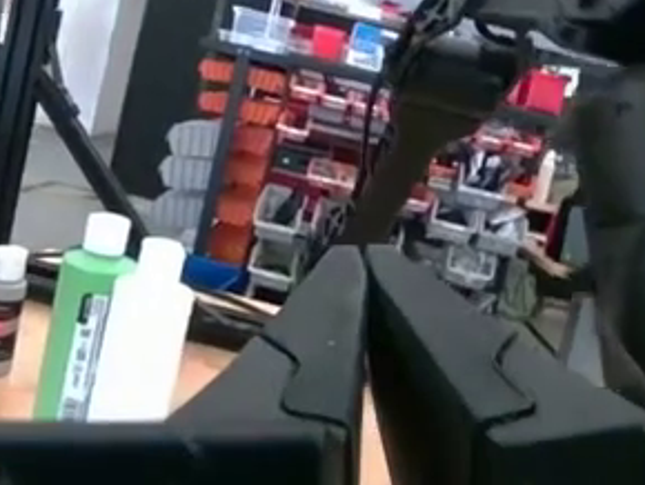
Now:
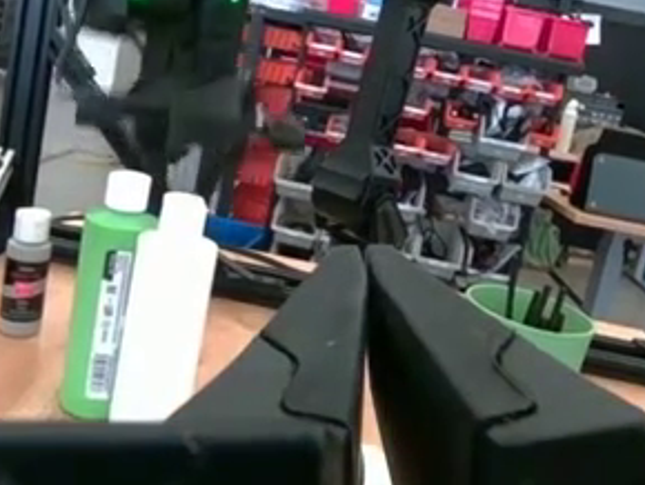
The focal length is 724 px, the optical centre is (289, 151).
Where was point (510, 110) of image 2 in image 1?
[489, 159]
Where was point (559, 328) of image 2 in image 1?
hidden
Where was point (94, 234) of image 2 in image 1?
[71, 276]
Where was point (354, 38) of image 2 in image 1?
[337, 83]
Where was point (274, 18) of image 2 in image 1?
[259, 60]
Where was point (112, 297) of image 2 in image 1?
[86, 340]
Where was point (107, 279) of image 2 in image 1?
[82, 322]
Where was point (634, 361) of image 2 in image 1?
hidden
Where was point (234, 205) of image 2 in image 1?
[212, 245]
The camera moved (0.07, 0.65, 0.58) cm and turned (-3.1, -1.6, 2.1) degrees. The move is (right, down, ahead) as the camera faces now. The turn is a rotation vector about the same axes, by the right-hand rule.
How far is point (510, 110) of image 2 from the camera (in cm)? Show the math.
In image 1: (489, 159)
Lens distortion: small
Corrected for the turn = (489, 159) rotated by (3.1, 1.6, -2.1) degrees = (511, 112)
Disparity in y = 112 − 110 = 2 px, too small to triangulate
Estimated depth ≈ 223.3 cm
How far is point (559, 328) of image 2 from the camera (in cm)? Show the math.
In image 1: hidden, so can't triangulate
Estimated depth ≈ 47.5 cm
